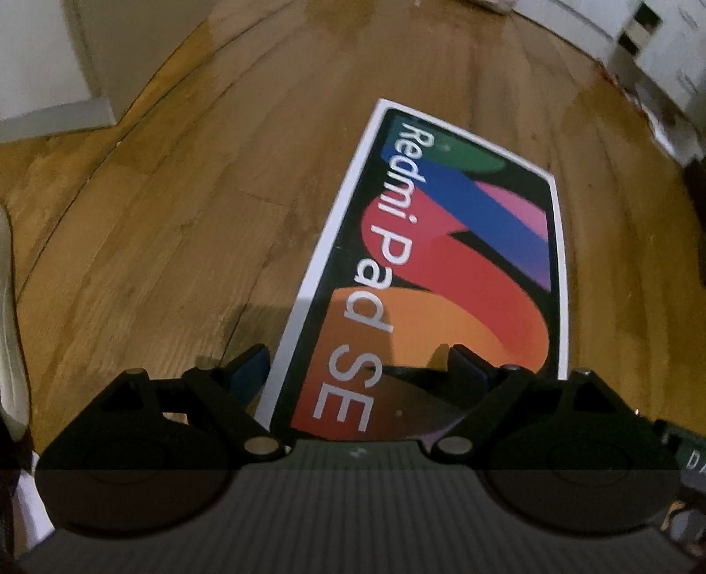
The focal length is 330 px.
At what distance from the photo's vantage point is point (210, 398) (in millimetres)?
82

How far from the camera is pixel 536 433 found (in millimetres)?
61

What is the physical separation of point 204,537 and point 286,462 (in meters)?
0.024

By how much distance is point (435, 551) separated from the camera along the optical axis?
36mm

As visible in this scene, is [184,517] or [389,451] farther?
[389,451]

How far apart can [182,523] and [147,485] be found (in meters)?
0.013

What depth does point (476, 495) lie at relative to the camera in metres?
0.047

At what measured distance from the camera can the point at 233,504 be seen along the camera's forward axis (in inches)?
1.77

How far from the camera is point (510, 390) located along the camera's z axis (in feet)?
0.279

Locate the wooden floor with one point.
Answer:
(177, 220)

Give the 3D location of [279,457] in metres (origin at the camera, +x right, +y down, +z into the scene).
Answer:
(-0.016, 0.036, 0.061)

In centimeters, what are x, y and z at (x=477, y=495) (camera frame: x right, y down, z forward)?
(2.1, 3.7, 4.7)

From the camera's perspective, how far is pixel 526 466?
0.170 feet

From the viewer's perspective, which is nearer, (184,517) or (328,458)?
(184,517)

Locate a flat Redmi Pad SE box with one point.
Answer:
(445, 248)

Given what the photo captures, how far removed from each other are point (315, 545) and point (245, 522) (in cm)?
1.2

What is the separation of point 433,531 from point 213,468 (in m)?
0.042

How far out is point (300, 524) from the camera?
0.138ft
